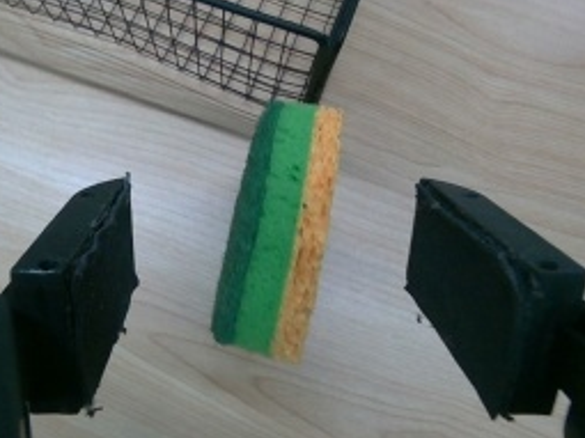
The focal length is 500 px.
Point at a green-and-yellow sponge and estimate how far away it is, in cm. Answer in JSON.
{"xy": [281, 221], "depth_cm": 13.8}
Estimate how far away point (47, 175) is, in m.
0.252
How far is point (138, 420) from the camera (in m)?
0.215
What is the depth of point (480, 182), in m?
0.248
